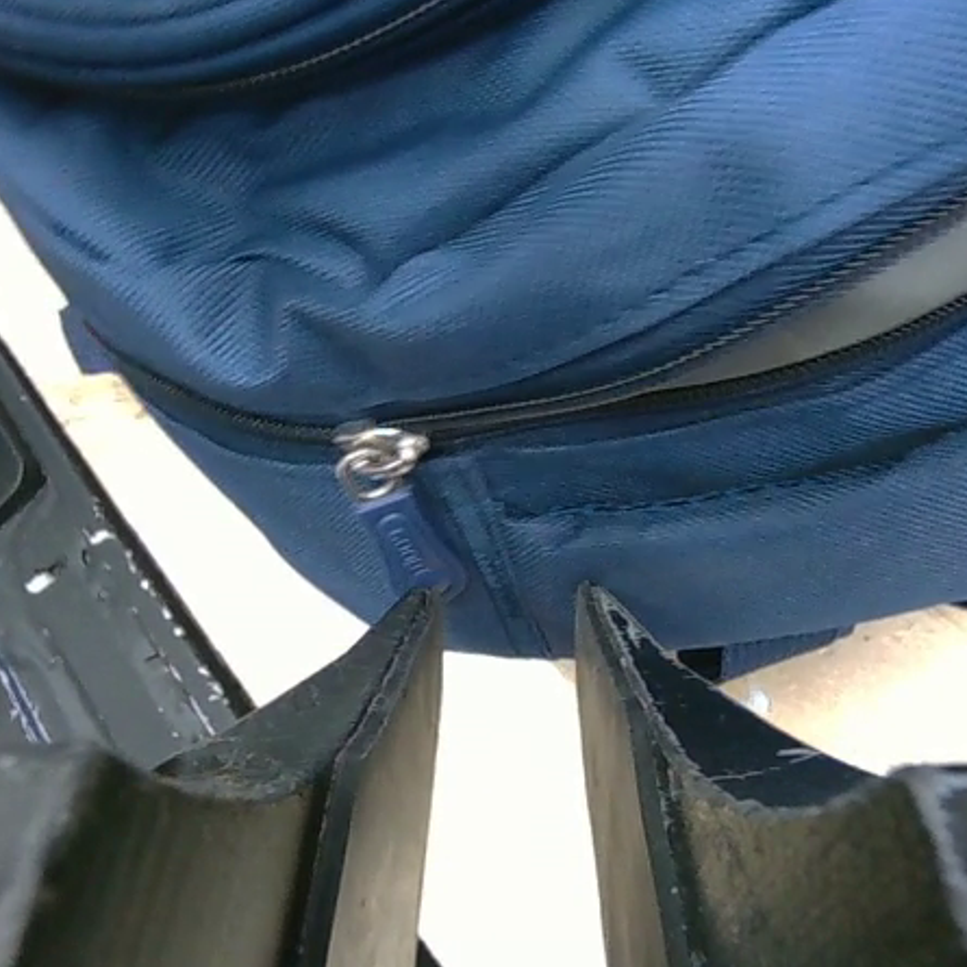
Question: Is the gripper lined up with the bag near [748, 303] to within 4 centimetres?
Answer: Nope

